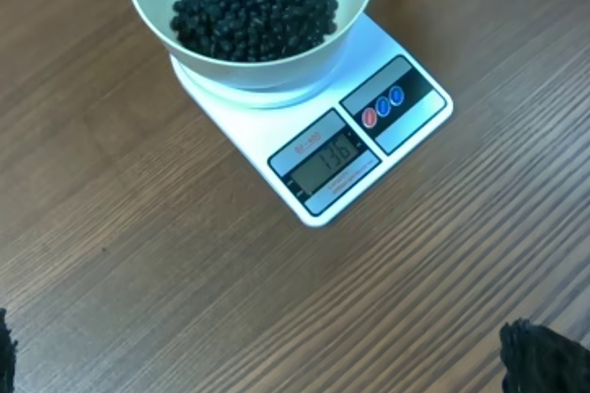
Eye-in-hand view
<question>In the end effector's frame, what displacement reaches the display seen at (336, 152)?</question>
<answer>It's 1.9 inches right, 3.7 inches down and 11.1 inches forward in the gripper's frame.</answer>
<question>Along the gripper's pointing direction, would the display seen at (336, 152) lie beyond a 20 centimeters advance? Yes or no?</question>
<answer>Yes</answer>
